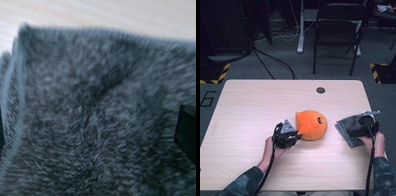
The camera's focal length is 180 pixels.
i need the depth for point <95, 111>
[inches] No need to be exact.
4
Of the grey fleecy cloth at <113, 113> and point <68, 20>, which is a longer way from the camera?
point <68, 20>
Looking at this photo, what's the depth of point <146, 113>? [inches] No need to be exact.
4
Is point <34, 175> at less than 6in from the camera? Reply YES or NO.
YES
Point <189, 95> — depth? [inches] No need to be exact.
5
